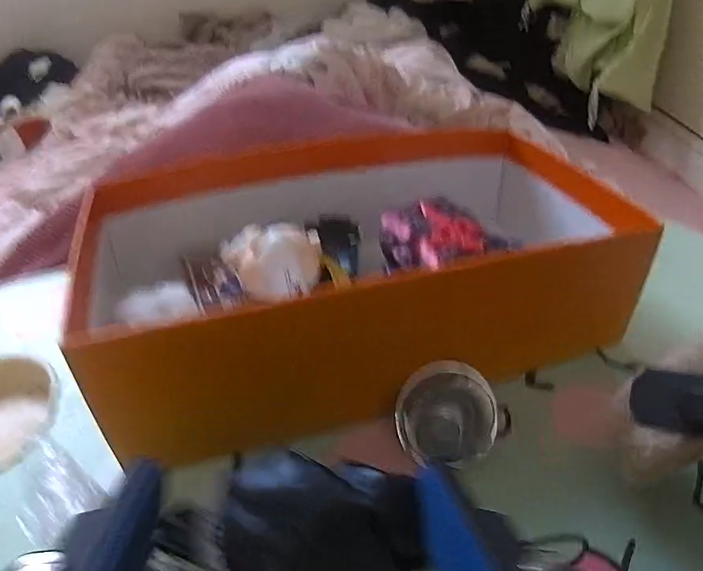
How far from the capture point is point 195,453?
6.21 inches

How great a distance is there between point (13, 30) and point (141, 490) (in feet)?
4.71

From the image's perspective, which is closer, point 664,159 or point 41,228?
point 41,228

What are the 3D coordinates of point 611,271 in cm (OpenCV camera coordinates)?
(10.9, -0.9, 18.5)

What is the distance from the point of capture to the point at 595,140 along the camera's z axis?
97.1cm

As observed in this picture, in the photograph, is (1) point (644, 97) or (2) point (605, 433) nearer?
(2) point (605, 433)

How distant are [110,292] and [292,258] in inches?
3.30

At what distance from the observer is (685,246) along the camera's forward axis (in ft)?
1.04

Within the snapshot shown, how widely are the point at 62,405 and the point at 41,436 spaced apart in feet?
0.06

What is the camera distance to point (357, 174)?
0.847 ft

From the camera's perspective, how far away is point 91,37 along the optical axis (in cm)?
104.8

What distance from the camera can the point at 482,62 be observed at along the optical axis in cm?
112.6

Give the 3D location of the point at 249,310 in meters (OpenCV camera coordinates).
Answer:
(-0.027, 0.007, 0.129)

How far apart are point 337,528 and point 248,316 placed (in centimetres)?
6.0

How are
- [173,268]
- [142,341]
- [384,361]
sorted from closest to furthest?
[142,341] < [384,361] < [173,268]

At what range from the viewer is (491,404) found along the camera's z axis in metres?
0.17

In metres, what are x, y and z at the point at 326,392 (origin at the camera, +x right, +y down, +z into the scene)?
(-0.008, 0.035, 0.160)

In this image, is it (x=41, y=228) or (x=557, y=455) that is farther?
(x=41, y=228)

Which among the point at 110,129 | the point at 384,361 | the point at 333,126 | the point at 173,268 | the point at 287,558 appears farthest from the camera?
the point at 110,129

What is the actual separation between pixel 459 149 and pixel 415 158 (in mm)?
29

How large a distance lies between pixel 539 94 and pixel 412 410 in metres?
1.14

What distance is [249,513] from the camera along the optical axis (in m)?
0.10

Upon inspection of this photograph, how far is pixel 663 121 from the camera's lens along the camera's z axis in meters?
0.90
